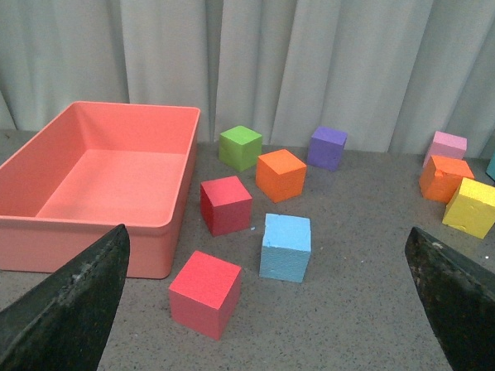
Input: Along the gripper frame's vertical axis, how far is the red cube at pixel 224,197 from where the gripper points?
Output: 7.6in down
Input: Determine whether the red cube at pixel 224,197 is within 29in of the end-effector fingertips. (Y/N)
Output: Y
